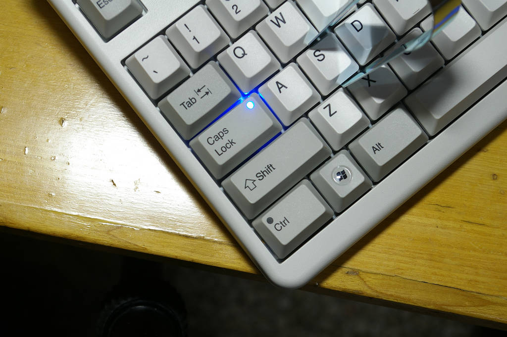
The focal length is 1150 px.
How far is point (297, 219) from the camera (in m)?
0.426
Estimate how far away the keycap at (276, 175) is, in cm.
43.1
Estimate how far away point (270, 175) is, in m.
0.427
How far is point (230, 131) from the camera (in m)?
0.426
